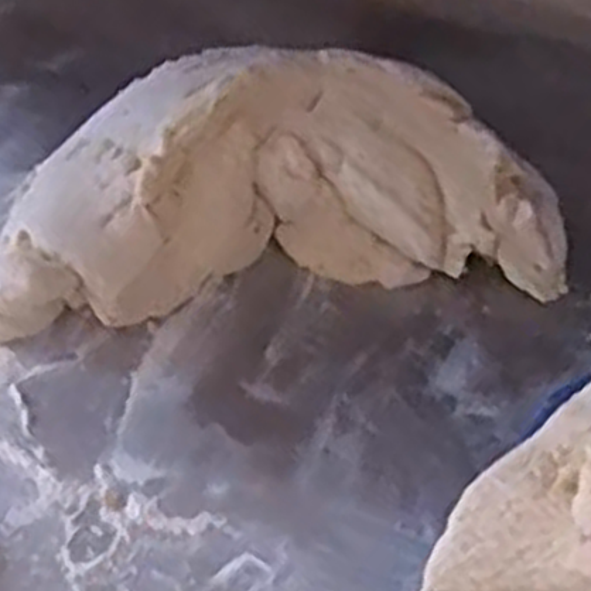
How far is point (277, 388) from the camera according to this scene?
759 mm

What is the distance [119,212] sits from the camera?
75.3 cm

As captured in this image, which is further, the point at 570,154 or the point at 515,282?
the point at 570,154

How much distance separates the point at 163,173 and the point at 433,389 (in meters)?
0.234

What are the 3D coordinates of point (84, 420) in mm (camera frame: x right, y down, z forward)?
(-143, 85, 747)

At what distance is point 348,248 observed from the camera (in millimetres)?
811

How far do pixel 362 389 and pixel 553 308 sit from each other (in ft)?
0.490

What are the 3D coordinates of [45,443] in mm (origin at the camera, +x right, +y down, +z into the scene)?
(-167, 99, 737)

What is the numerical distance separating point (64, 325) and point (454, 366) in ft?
0.910

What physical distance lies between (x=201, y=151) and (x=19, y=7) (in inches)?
13.50

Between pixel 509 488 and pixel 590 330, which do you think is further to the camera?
pixel 590 330

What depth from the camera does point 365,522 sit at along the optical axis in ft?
2.311

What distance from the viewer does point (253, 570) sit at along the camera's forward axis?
0.693 metres

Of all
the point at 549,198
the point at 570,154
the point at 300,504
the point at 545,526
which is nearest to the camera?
the point at 545,526

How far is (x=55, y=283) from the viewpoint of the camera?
749 millimetres

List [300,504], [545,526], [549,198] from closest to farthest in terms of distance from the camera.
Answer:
[545,526]
[300,504]
[549,198]

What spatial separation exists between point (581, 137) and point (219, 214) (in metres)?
0.316

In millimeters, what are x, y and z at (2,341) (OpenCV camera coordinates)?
(-205, 32, 773)

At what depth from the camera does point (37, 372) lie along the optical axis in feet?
2.517

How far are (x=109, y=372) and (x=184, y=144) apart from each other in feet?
0.536

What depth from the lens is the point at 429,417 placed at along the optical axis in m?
0.746

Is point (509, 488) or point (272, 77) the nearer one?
point (509, 488)

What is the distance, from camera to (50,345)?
78.2cm
